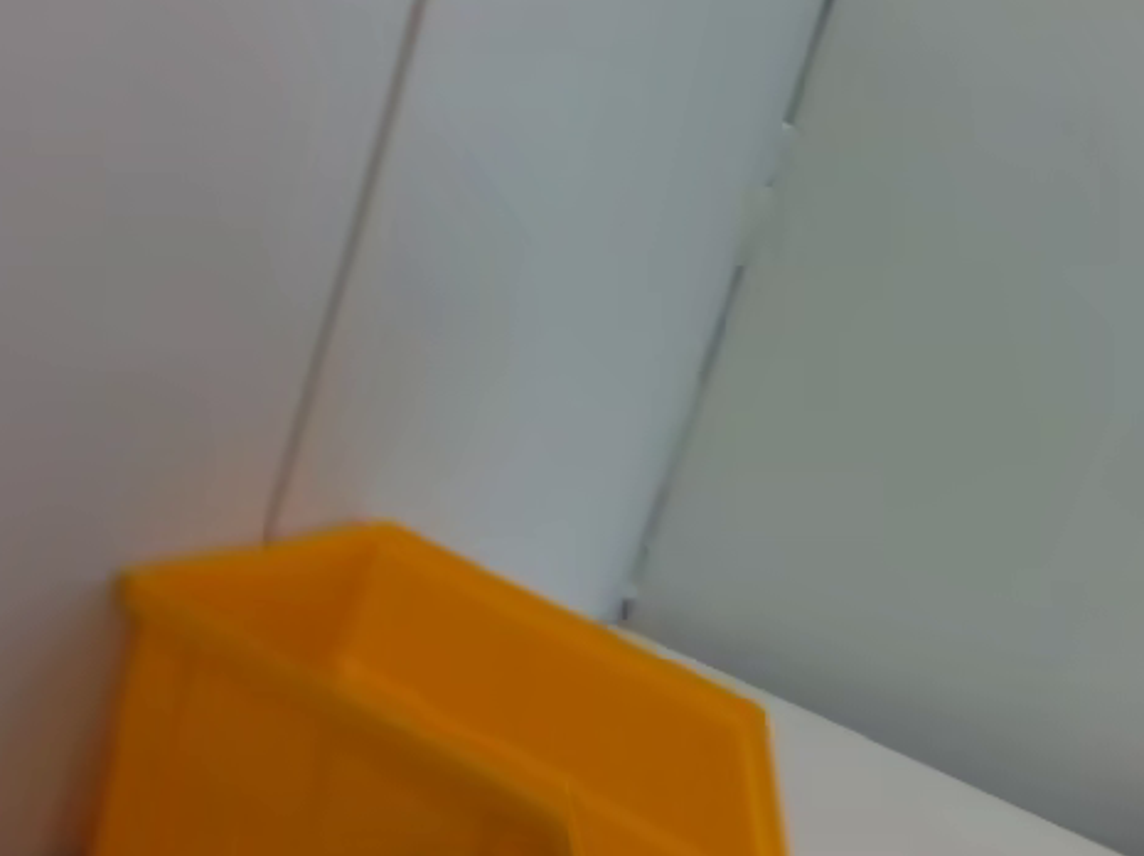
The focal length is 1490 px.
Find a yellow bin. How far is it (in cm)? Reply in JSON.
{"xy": [355, 704], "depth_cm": 45.4}
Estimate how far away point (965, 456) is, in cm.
86.2
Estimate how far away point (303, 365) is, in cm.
54.1
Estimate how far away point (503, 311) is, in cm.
65.4
